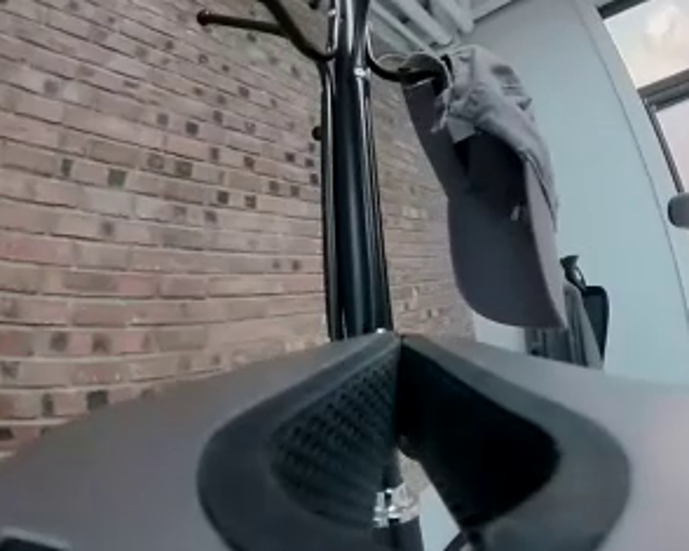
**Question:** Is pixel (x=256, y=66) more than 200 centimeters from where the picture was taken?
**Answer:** nope

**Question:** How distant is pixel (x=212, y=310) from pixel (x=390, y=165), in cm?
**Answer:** Straight line: 105.5 centimeters.

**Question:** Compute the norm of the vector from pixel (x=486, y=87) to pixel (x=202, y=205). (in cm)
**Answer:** Around 81.8 centimeters, point to point.

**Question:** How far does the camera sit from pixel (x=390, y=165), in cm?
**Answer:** That's 158.3 centimeters.

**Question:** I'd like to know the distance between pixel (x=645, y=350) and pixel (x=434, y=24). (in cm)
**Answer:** Approximately 203.9 centimeters.

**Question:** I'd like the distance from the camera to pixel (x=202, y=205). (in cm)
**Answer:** The camera is 90.2 centimeters from pixel (x=202, y=205).

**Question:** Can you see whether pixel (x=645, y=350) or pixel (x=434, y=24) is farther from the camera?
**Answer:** Pixel (x=434, y=24) is farther.

